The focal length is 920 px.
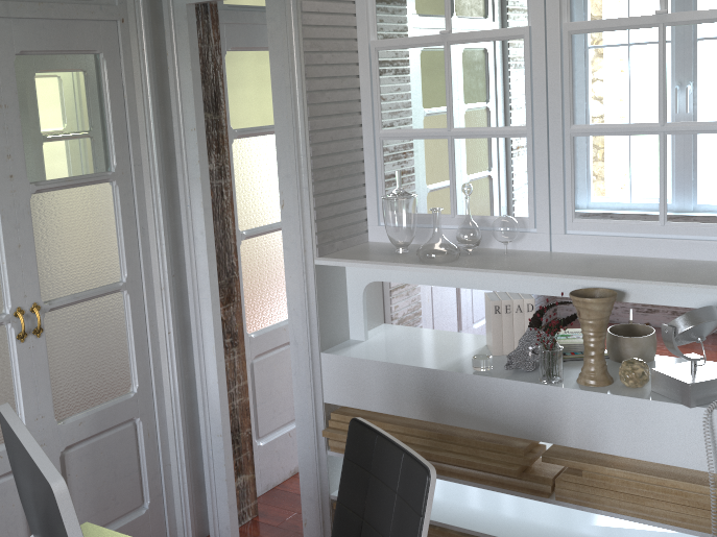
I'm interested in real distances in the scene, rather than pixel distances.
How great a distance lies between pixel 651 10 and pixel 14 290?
2219mm

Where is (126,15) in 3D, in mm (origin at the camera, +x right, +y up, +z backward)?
(-849, 929, -3337)

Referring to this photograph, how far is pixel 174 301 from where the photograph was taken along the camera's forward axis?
3.56 meters

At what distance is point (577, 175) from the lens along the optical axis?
10.00 ft

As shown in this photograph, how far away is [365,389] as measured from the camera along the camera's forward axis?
128 inches

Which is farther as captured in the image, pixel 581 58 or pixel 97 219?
pixel 97 219

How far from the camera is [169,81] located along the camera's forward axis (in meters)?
3.47

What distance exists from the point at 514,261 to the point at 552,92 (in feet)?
1.86

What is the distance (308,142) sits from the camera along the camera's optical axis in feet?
10.5

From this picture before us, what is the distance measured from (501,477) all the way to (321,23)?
1.65 metres

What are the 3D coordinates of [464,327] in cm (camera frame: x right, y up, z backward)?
(66, -37, -577)

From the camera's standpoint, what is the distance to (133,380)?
352 cm

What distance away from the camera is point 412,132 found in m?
3.33

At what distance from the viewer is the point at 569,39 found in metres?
2.95

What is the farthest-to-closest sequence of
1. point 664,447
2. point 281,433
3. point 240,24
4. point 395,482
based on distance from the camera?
1. point 281,433
2. point 240,24
3. point 664,447
4. point 395,482

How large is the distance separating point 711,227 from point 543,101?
66 centimetres

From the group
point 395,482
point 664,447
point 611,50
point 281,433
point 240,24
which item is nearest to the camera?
point 395,482

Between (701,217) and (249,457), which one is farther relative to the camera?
(249,457)

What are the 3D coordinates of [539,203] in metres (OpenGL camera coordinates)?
(0.61, 0.22, -3.11)

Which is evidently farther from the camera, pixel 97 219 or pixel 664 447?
pixel 97 219

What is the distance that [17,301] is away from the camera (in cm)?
305

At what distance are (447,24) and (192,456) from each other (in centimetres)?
196

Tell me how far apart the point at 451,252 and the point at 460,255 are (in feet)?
0.38
